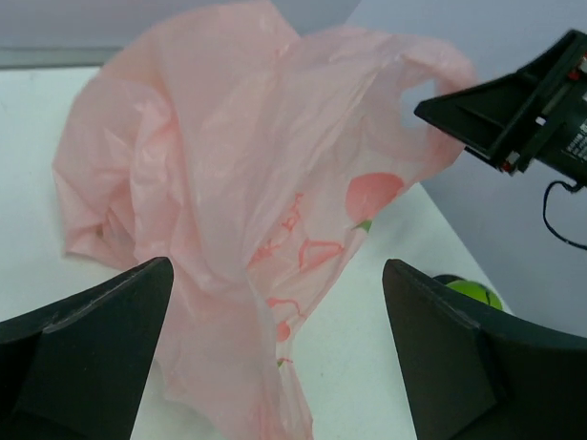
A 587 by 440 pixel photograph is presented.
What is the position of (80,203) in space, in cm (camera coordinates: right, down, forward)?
(-17.4, -1.3, 30.1)

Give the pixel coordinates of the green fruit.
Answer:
[472,293]

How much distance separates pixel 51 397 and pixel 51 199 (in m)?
0.304

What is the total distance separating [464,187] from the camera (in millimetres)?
647

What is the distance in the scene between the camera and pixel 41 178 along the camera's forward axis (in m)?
0.329

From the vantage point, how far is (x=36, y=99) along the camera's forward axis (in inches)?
14.37

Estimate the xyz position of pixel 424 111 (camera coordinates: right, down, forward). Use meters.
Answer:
(0.112, -0.093, 0.319)

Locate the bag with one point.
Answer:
(228, 179)

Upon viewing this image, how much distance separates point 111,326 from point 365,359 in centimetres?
36.3

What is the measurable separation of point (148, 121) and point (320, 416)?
301 mm

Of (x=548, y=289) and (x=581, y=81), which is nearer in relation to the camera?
(x=581, y=81)

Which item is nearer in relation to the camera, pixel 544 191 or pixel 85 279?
pixel 85 279

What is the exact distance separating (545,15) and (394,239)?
36.0 cm

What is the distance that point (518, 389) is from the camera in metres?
0.064

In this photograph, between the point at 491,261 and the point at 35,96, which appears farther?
the point at 491,261

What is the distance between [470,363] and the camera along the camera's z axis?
3.14 inches

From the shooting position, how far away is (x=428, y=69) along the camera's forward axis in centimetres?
29.3

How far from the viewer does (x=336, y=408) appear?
1.206 ft

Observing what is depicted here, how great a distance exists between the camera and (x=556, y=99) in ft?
0.896
